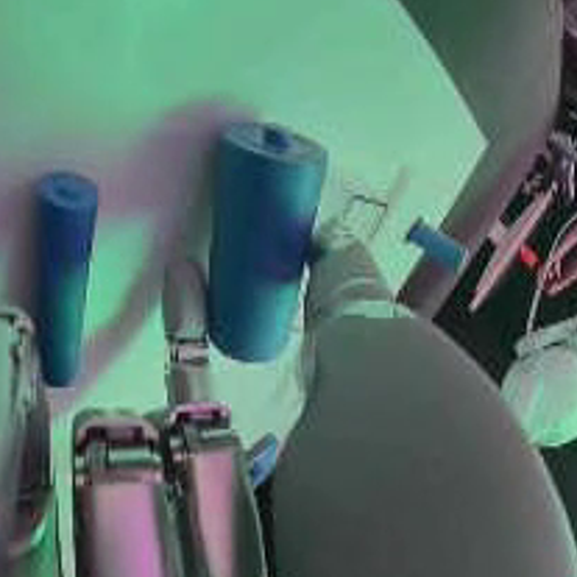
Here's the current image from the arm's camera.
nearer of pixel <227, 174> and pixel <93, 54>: pixel <93, 54>
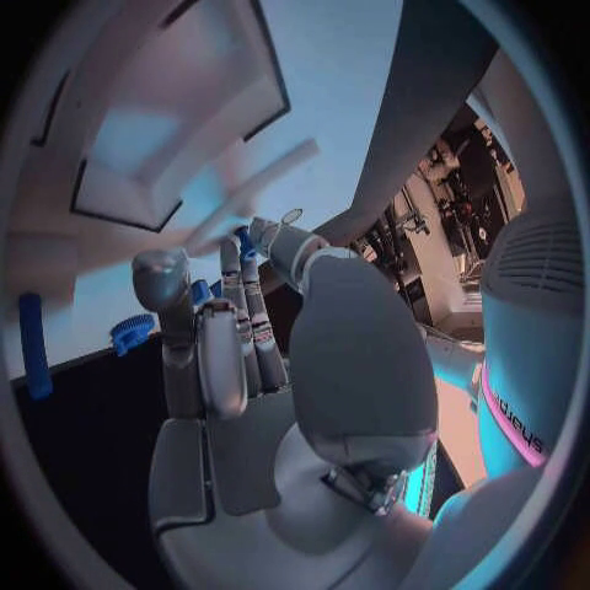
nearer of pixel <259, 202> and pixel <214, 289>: pixel <259, 202>
